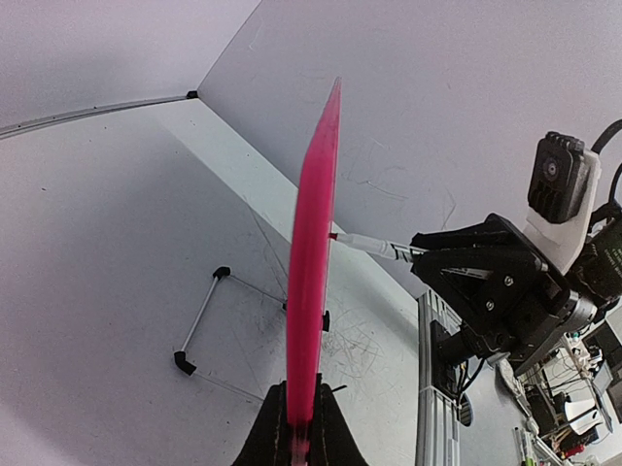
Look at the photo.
Find the depth of the pink strip at 312,252. [cm] Round it. Use a full sentence.

Measured from the camera, the pink strip at 312,252 is 6 cm away.

The surface at 326,162 and the surface at 250,326: which one is nearer to the camera? Use a full sentence.

Comparing how far the surface at 326,162 and the surface at 250,326 are from the camera, the nearer is the surface at 326,162.

Say whether the surface at 174,335 sits closer to the lens than the surface at 364,358 does. Return a boolean.

True

I need the actual distance from the pink strip at 312,252 to the surface at 174,335, not the on-screen one. [cm] Round it. Use a full sentence.

The actual distance between the pink strip at 312,252 and the surface at 174,335 is close to 29 cm.

What is the depth value of the surface at 40,271 in cm? Round it. Use a full sentence.

Along the camera's viewing axis, the surface at 40,271 is 24 cm out.

The surface at 333,302: less than 110 cm from camera? Return a boolean.

True

distance camera the surface at 454,69
[cm] Round it. Use a full sentence.

Relative to the camera, the surface at 454,69 sits at a depth of 56 cm.

